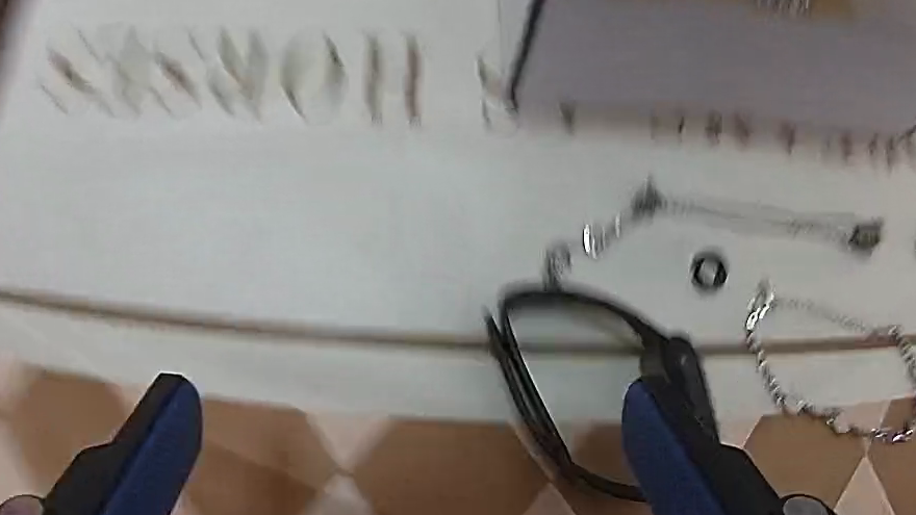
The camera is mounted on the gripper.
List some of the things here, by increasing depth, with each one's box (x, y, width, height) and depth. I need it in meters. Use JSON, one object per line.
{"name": "black ring", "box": [691, 250, 37, 43], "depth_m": 0.194}
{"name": "silver chain bracelet", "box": [543, 178, 341, 107], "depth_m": 0.202}

